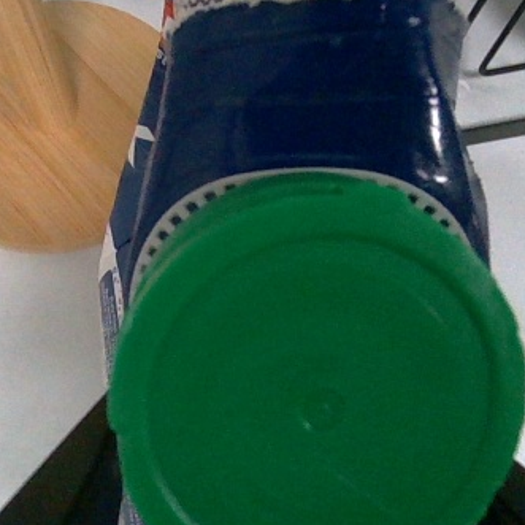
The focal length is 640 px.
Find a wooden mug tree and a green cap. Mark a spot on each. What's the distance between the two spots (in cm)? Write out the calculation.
Wooden mug tree: pixel (22, 113), depth ≈ 27.3 cm
Green cap: pixel (319, 386), depth ≈ 5.1 cm
Gap in the image plane ≈ 11.4 cm
Depth gap = 27.3 - 5.1 = 22.2 cm
Straight-line distance = √(gap in the image plane² + depth gap²) = √(11.4² + 22.2²) = 25.0 cm
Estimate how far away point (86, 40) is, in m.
0.29
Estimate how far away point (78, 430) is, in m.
0.08
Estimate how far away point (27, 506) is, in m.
0.07
